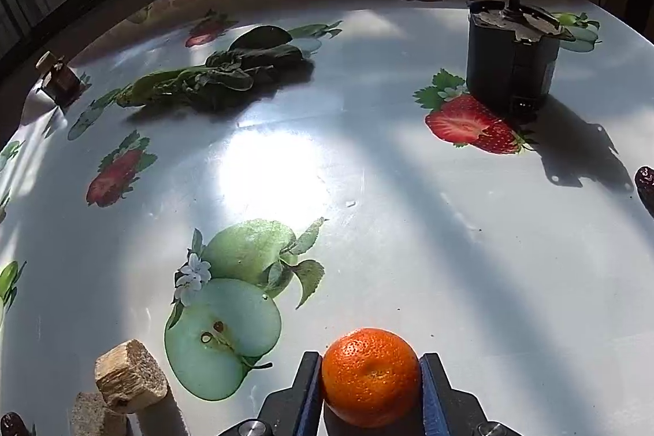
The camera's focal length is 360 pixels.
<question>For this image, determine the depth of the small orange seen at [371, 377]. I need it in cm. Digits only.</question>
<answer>10.4</answer>
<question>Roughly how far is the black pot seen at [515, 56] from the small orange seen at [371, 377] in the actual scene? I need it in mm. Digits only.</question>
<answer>182</answer>
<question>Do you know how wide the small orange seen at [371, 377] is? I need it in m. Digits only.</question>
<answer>0.031</answer>
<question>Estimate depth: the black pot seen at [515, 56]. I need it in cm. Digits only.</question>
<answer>16.1</answer>
